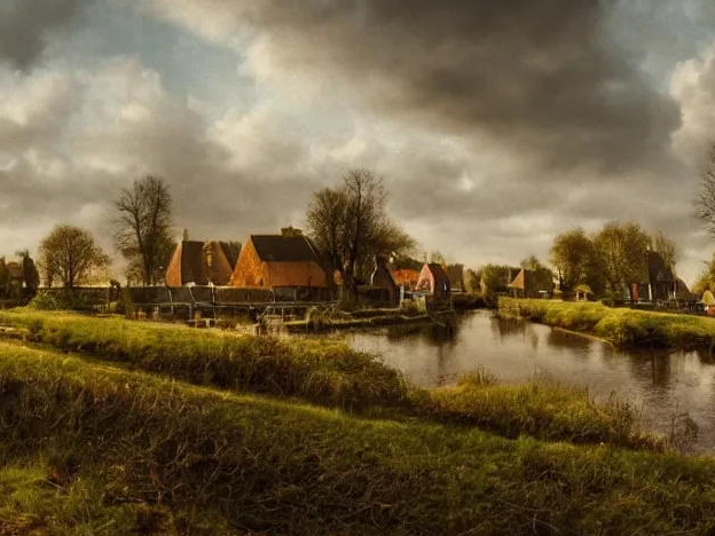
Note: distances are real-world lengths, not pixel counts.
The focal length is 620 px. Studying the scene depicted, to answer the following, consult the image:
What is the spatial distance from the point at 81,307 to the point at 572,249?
5433cm

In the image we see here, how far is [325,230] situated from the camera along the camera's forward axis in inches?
2300

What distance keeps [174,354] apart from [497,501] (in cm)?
1207

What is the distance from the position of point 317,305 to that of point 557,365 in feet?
81.8

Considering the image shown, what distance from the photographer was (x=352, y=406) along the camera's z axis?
44.9 ft

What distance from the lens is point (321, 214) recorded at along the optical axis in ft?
190

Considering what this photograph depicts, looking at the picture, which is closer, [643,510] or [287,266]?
[643,510]

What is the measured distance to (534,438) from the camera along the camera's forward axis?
1166cm

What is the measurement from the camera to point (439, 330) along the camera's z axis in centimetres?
4030

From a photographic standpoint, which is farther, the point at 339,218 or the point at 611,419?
the point at 339,218

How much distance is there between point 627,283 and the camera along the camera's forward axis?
67.3m

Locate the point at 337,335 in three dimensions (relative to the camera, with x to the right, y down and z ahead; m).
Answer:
(-1.13, 3.69, 34.08)

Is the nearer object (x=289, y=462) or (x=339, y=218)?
(x=289, y=462)

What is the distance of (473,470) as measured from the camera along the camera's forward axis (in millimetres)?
8985

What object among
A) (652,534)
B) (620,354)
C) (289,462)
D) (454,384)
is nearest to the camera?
(652,534)

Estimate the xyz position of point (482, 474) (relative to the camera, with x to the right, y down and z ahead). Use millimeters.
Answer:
(1756, 2911, 8777)

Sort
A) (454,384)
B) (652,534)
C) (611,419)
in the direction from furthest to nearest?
1. (454,384)
2. (611,419)
3. (652,534)

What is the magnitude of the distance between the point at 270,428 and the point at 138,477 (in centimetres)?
256

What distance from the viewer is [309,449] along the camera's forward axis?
9.32m

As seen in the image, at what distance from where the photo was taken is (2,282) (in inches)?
1986

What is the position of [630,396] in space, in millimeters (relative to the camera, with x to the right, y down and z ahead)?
(7522, 3564, 17381)

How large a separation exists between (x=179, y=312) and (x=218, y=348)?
25.6 m

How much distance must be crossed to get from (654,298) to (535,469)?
216 ft
